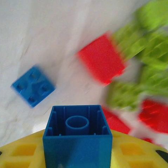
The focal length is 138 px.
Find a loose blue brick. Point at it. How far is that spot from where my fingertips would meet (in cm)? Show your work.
Where the fingertips would meet: at (77, 136), depth ≈ 9.3 cm
Loose blue brick: at (33, 86), depth ≈ 13.3 cm
Ahead = object depth − fingertip depth = 13.3 − 9.3 = 4.0 cm
Right of the fingertips ≈ -4.3 cm
Down from the fingertips ≈ -3.4 cm
Distance = √(ahead² + right² + down²) = √(4.0² + (-4.3)² + (-3.4)²) = 6.8 cm
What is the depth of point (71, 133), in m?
0.079
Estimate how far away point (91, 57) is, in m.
0.127
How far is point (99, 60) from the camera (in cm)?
12.8
